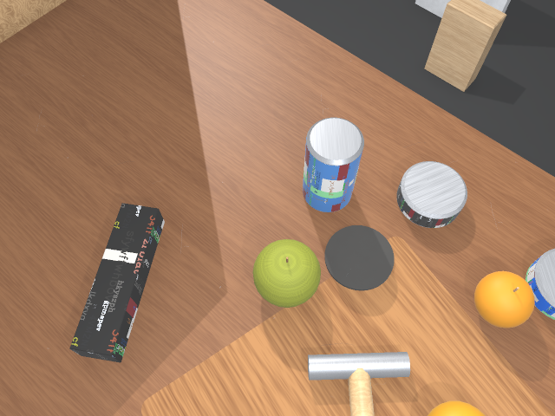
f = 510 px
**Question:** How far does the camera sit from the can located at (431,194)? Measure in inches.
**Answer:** 25.2

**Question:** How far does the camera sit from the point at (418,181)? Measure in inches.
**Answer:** 25.5

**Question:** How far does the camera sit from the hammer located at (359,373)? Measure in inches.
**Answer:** 21.6

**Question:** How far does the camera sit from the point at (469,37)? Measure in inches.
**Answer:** 67.8

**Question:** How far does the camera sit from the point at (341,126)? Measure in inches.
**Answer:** 22.9

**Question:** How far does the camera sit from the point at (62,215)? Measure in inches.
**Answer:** 26.3

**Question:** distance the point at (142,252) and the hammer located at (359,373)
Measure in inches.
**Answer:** 11.1

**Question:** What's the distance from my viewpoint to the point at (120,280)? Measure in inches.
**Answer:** 23.1

